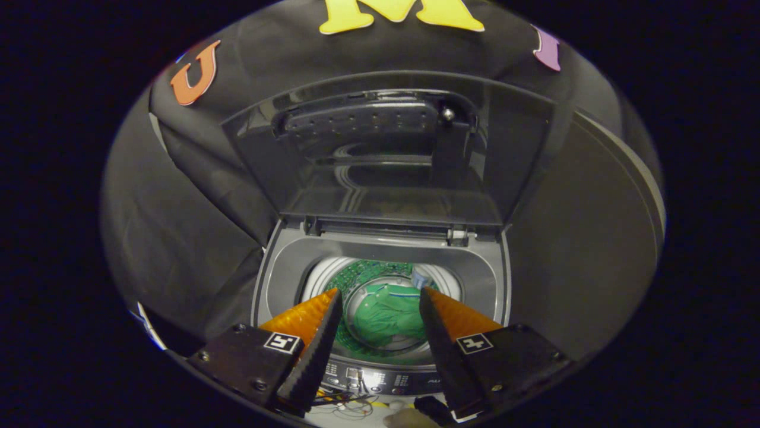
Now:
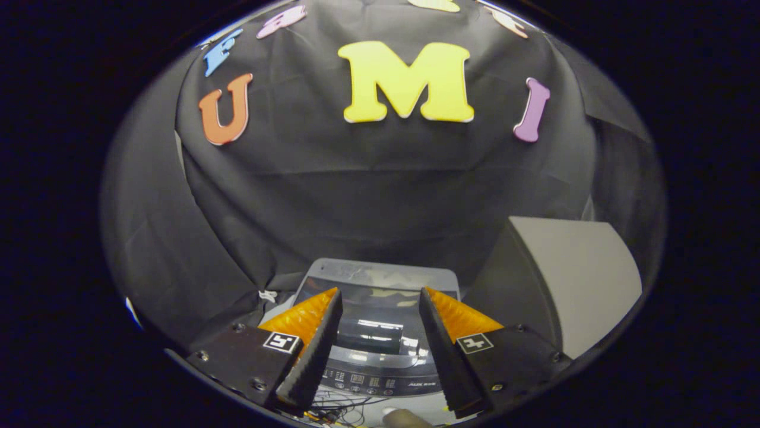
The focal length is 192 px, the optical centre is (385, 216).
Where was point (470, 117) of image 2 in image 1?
[480, 29]
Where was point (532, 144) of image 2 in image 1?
[556, 73]
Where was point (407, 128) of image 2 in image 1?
[403, 32]
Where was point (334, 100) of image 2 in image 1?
[307, 22]
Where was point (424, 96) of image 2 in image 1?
[418, 6]
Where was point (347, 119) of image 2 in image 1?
[324, 32]
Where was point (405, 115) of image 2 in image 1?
[397, 20]
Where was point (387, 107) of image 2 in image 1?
[373, 15]
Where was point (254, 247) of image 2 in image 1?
[247, 199]
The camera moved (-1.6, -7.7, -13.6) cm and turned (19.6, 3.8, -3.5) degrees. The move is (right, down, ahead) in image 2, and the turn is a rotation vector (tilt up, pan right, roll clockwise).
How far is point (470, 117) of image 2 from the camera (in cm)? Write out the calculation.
Match in image 1: (480, 29)
Lens distortion: too large to triangulate
Depth: about 43.3 cm
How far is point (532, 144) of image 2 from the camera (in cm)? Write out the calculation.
Match in image 1: (556, 73)
Lens distortion: too large to triangulate
Depth: about 46.1 cm
